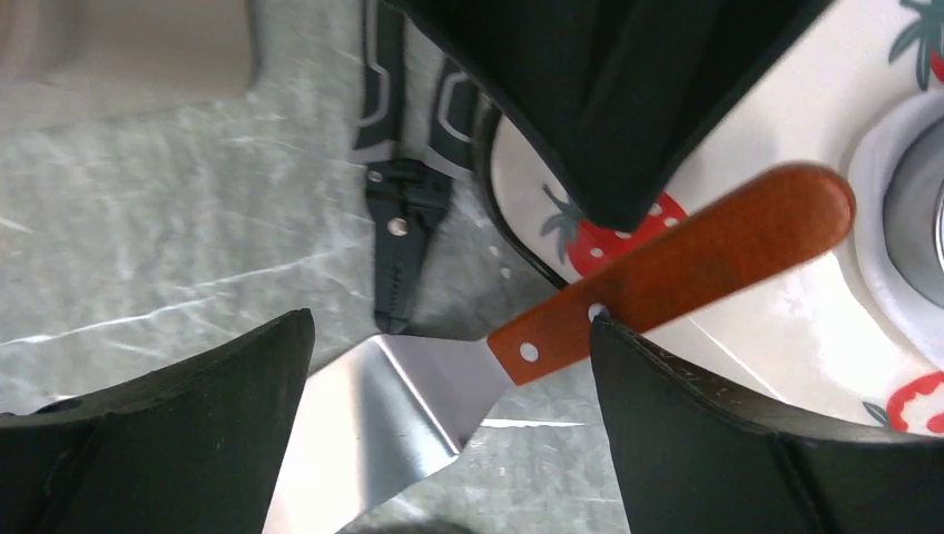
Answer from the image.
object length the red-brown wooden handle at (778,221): 113 millimeters
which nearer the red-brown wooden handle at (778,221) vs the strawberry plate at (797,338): the red-brown wooden handle
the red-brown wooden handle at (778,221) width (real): 22 millimeters
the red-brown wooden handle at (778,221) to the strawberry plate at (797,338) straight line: 98 millimeters
